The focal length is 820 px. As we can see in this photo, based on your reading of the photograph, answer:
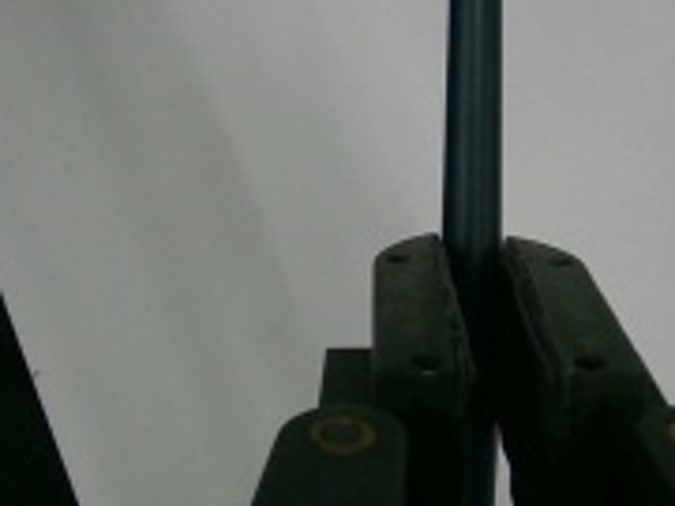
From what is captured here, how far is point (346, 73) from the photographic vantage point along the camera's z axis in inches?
9.07

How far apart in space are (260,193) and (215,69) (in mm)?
38

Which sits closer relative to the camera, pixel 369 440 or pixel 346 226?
pixel 369 440

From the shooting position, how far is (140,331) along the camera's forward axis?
24.0 centimetres

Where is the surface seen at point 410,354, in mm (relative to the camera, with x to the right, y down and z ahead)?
(7, 9, 76)

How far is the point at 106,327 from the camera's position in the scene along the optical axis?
0.792ft

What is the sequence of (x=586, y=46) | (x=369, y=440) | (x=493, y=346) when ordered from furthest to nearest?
(x=586, y=46)
(x=493, y=346)
(x=369, y=440)

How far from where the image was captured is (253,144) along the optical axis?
0.235 meters

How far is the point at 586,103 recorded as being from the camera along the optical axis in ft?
0.716

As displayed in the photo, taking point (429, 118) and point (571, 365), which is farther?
point (429, 118)

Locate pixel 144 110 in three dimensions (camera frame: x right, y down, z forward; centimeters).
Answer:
(-5.5, -4.1, 24.1)

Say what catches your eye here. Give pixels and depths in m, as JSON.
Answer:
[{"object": "pen", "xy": [470, 50], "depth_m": 0.084}]

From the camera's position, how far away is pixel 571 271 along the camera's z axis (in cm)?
8.8

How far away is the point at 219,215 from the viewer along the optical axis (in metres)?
0.236

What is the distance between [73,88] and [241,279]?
2.98 inches

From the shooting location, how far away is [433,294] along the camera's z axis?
0.086m

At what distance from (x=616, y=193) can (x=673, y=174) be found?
0.016 meters

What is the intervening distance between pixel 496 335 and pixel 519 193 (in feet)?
0.438
